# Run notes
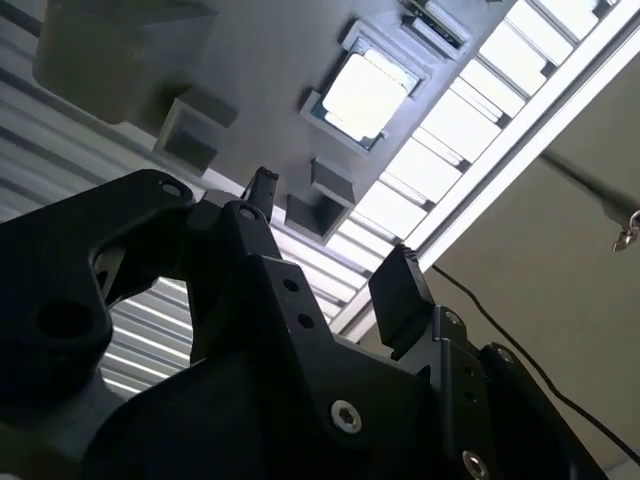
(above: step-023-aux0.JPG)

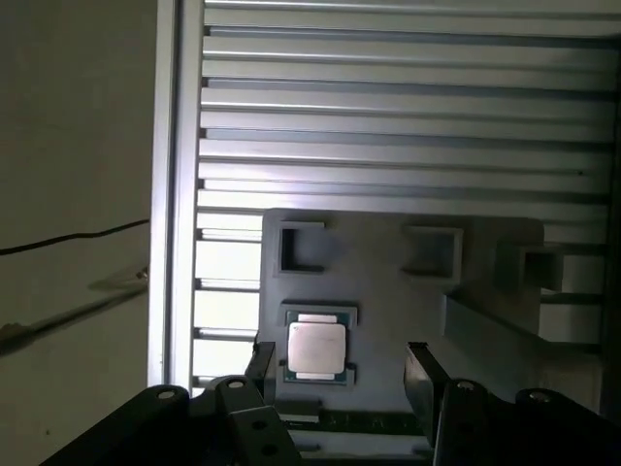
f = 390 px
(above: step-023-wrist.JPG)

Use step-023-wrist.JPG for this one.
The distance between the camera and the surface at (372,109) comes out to 299 mm.
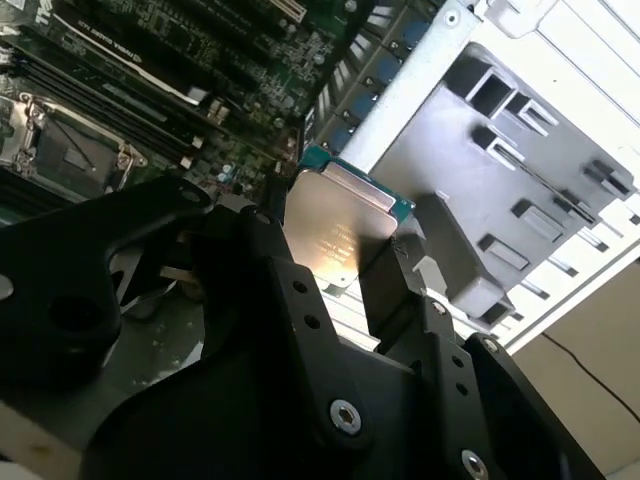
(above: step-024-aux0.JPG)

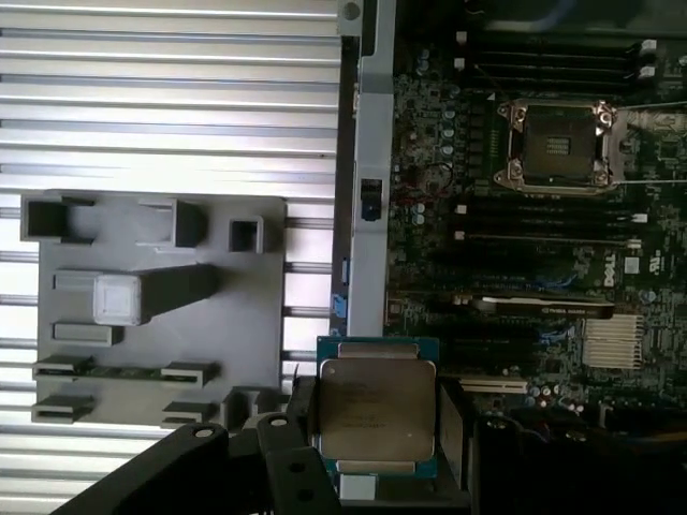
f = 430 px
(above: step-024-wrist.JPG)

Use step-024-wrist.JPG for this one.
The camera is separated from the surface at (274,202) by 372 mm.
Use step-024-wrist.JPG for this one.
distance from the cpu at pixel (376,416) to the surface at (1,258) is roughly 400 mm
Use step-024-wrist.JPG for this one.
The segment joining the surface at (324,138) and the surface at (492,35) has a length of 160 mm.
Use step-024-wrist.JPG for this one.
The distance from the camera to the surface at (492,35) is 342 mm.
